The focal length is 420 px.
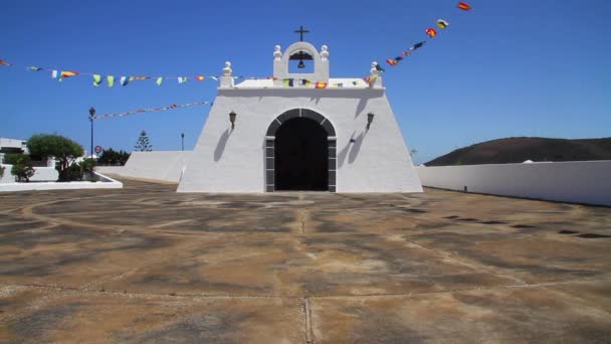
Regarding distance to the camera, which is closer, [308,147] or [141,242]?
[141,242]

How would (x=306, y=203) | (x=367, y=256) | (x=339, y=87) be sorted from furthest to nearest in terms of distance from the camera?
1. (x=339, y=87)
2. (x=306, y=203)
3. (x=367, y=256)

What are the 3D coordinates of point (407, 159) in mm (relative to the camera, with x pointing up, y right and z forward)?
(470, 3817, 15867)

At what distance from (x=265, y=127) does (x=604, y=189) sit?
416 inches

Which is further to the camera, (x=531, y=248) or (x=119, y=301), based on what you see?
(x=531, y=248)

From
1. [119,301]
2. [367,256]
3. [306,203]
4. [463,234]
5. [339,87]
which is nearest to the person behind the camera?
[119,301]

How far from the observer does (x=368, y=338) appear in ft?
8.36

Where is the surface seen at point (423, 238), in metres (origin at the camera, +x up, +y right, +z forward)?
(-0.91, 1.61, 5.79)

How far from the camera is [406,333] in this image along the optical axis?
103 inches

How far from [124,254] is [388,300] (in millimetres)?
3123

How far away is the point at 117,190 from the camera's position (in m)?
17.8

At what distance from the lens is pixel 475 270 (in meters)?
4.08

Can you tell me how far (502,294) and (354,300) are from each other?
3.87 ft

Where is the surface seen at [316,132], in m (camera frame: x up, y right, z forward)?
(1.84, 0.49, 19.61)

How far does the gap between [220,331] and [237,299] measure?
1.99 ft

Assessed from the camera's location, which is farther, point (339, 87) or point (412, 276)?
point (339, 87)

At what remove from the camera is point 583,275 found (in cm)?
384

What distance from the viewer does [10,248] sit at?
16.8 feet

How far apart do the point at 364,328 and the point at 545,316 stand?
49.1 inches

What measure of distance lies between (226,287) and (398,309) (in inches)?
56.3

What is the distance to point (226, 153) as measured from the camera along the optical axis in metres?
15.7

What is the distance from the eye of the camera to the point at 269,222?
7.43 m

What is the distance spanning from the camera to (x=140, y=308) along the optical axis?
305cm
